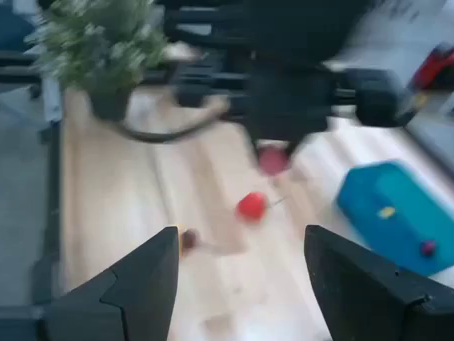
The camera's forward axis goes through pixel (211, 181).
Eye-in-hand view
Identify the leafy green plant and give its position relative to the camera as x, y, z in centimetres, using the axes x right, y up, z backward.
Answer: (-14.8, 18.9, -41.4)
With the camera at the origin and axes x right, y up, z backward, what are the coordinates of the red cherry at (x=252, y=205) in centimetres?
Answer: (5.8, -3.3, -46.9)
